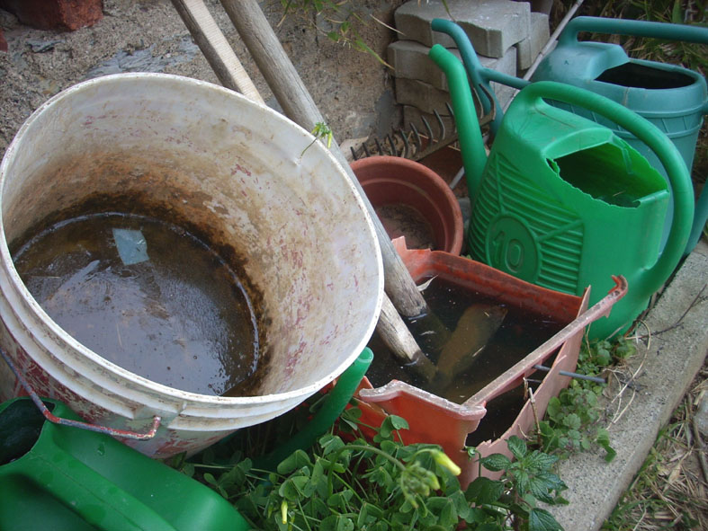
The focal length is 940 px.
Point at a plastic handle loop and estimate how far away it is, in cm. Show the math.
Location: (653, 144)
Opposite edges: (552, 81), (687, 239)
Size in pixels = sqrt((687 - 552)**2 + (239 - 81)**2) = 208 px
Real size ~ 26.0 cm
Distance from the camera = focal length * real size / size in pixels = 940 * 26.0 / 208 = 117.5 cm
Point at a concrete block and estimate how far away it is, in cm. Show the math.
Location: (430, 72)
Opposite edges: (388, 60), (515, 67)
Size in pixels = sqrt((515 - 388)**2 + (67 - 60)**2) = 127 px
Real size ~ 22.4 cm
Distance from the camera = focal length * real size / size in pixels = 940 * 22.4 / 127 = 165.8 cm
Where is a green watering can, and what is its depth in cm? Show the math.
Location: (569, 196)
Opposite edges: (432, 58), (664, 279)
Size in pixels = sqrt((664 - 432)**2 + (279 - 58)**2) = 320 px
Real size ~ 43.2 cm
Distance from the camera = focal length * real size / size in pixels = 940 * 43.2 / 320 = 126.9 cm
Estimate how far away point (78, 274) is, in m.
1.097
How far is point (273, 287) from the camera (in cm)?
114.0
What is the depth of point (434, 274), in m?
1.328
